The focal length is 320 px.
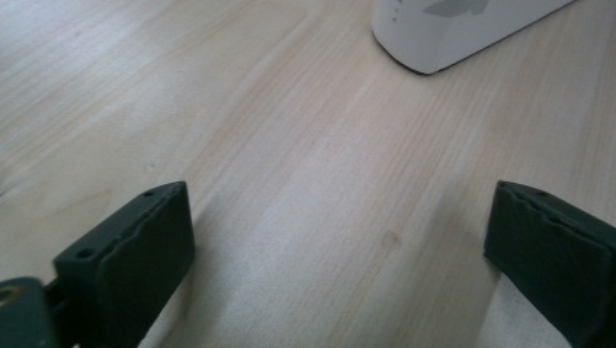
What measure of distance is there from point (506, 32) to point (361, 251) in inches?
4.61

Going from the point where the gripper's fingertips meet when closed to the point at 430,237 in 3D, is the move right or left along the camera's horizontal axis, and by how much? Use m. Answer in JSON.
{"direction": "right", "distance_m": 0.029}

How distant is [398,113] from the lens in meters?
0.121

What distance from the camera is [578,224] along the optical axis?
0.063 metres

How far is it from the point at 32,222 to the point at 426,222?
0.127 metres

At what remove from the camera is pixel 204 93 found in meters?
0.125

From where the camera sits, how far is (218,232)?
0.326ft

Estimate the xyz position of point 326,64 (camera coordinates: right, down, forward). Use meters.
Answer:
(0.008, -0.046, 0.133)

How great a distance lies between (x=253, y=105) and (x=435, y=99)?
72mm

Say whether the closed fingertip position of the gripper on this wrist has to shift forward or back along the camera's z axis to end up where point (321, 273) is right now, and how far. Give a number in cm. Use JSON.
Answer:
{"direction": "back", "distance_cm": 2.0}

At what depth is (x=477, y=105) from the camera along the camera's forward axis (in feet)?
0.406

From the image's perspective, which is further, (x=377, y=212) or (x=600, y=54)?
(x=600, y=54)

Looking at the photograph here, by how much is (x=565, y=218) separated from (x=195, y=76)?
0.129 m

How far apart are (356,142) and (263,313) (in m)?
0.065

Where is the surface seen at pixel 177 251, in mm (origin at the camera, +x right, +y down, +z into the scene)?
(-32, 19, 76)

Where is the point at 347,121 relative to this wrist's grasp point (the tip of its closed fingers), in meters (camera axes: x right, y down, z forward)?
(0.005, -0.028, 0.006)

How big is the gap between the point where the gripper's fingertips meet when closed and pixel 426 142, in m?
0.039

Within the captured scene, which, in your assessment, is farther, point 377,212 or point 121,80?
point 121,80

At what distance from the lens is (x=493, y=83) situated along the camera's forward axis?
0.423ft

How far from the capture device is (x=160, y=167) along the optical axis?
0.110 meters

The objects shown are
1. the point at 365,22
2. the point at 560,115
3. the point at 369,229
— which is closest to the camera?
the point at 369,229

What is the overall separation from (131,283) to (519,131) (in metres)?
0.133

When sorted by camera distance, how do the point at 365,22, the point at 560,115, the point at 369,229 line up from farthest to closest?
1. the point at 365,22
2. the point at 560,115
3. the point at 369,229

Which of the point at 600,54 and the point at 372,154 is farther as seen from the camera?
the point at 600,54

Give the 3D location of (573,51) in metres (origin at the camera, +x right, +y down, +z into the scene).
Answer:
(0.117, -0.054, 0.138)

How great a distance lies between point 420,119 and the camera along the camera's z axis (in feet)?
0.394

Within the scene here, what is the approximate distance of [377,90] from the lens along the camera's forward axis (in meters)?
0.126
